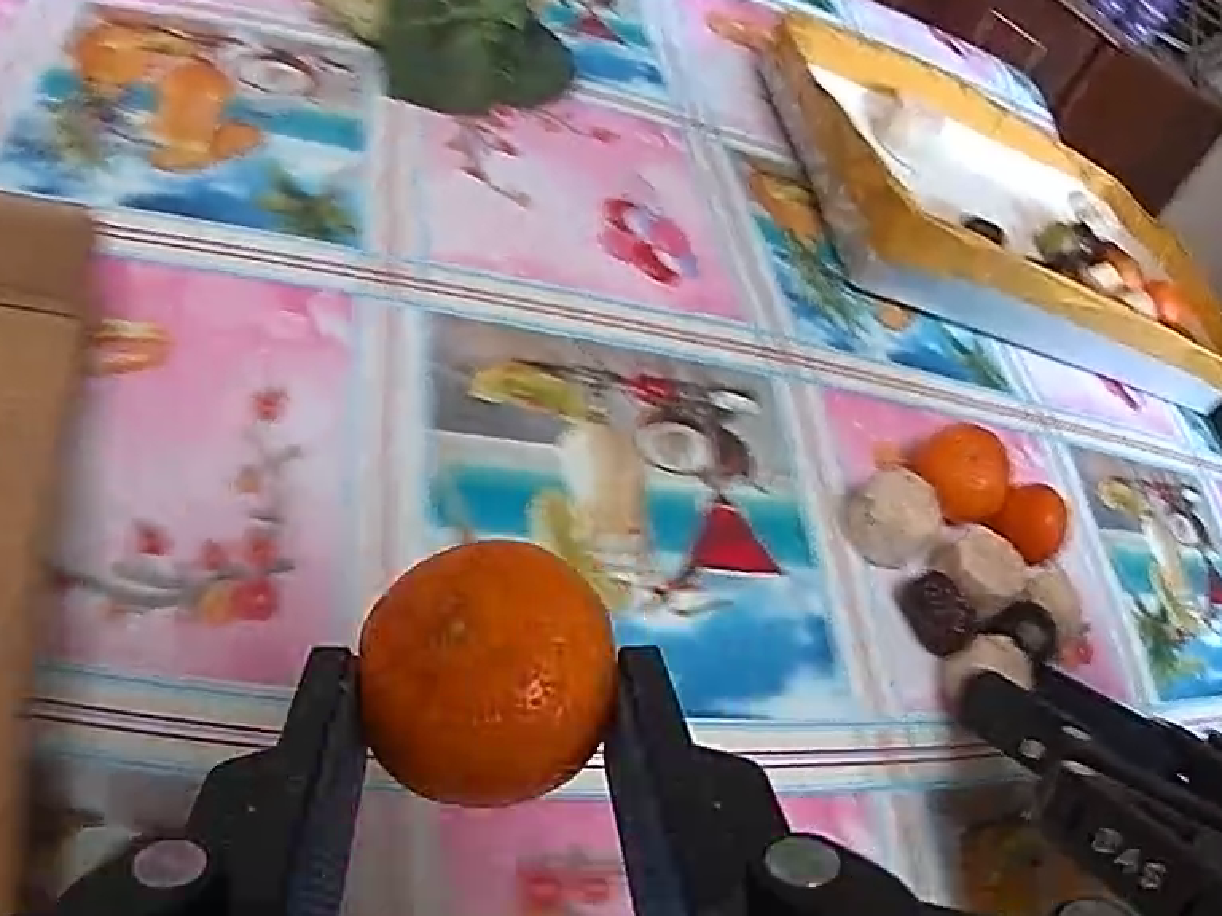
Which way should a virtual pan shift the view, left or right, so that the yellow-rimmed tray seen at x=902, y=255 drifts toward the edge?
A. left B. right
A. left
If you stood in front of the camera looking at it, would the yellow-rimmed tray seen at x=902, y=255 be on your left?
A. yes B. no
A. yes
